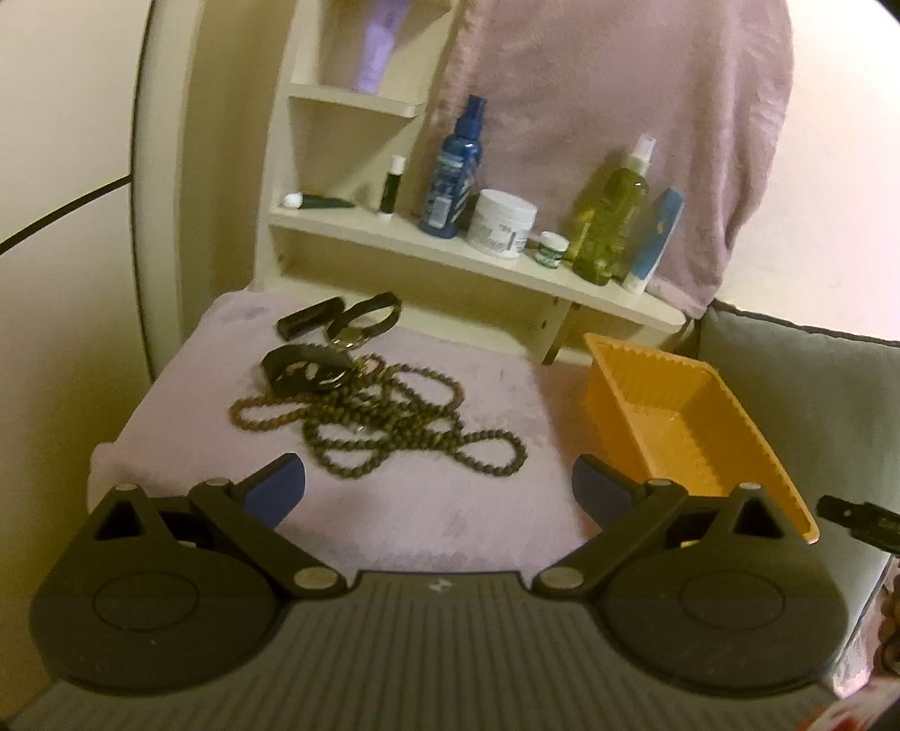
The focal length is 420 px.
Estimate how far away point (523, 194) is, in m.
0.421
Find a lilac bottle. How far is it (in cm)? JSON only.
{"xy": [378, 45], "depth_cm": 29.6}
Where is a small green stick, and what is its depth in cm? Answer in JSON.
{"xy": [392, 186], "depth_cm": 39.3}
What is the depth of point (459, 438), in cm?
32.6
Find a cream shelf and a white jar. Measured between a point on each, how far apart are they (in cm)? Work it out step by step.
Cream shelf: pixel (394, 238), depth: about 38.1 cm
White jar: pixel (501, 222), depth: about 38.8 cm
Gap in the image plane: about 10.3 cm
Depth gap = 38.8 - 38.1 = 0.7 cm
Total distance = sqrt(gap in the image plane^2 + depth gap^2) = sqrt(10.3^2 + 0.7^2) = 10.3 cm
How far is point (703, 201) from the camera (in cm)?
40.1
